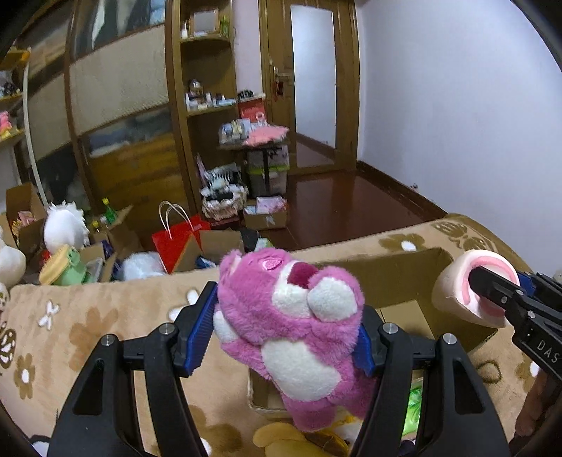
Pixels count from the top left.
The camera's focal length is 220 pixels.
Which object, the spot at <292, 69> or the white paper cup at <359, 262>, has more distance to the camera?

I can't tell, because I don't see any white paper cup.

